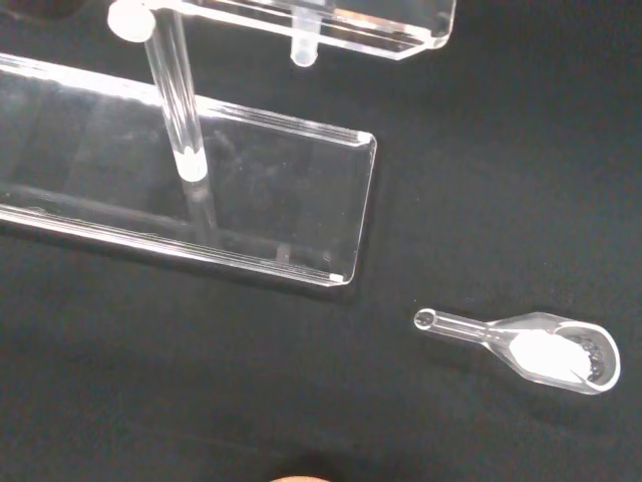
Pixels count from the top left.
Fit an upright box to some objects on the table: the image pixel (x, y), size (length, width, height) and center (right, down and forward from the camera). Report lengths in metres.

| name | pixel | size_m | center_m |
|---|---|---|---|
| clear plastic scoop | [567, 353] | [0.103, 0.033, 0.023] | [0.103, 0.053, 0.319] |

